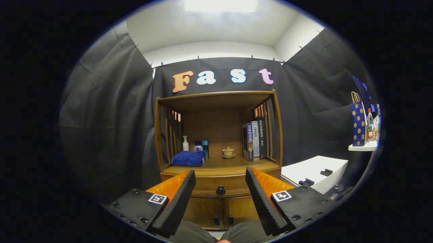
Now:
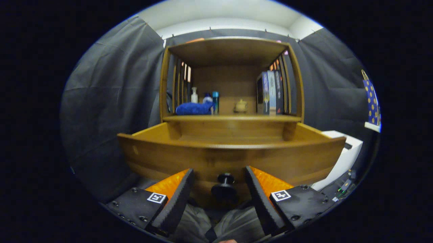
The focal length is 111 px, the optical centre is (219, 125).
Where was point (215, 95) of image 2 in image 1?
[205, 143]
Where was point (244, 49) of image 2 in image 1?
[230, 100]
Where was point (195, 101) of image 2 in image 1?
[186, 149]
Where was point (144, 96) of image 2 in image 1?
[137, 135]
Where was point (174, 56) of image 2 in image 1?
[164, 107]
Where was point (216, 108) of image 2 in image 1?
[206, 155]
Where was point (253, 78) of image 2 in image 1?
[238, 122]
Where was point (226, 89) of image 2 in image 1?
[214, 135]
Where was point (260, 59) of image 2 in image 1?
[245, 105]
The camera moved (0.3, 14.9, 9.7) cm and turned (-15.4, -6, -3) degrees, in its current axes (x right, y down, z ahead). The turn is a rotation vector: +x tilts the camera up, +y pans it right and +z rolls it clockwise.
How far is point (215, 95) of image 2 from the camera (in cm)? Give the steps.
Same point in image 1: (205, 143)
Lens distortion: too large to triangulate
Estimated depth ~ 68.3 cm
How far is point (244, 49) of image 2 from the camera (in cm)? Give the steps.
Same point in image 1: (230, 100)
Lens distortion: too large to triangulate
Estimated depth ~ 43.1 cm
